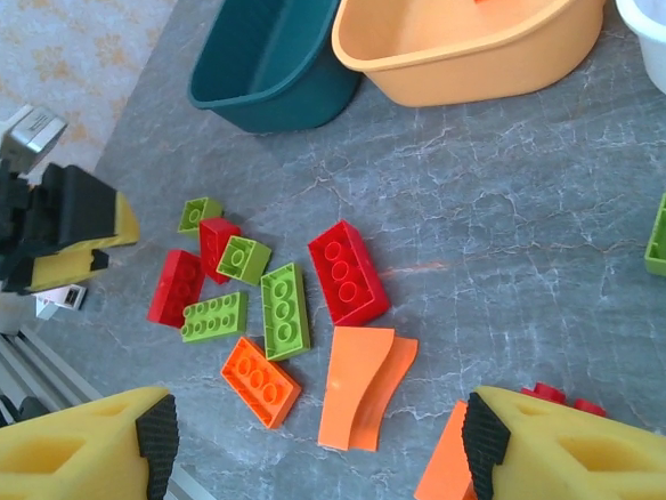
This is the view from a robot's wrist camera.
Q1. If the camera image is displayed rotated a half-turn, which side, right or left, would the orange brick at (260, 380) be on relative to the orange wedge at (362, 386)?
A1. right

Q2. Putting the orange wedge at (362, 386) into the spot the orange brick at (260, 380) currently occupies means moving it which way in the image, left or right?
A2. left

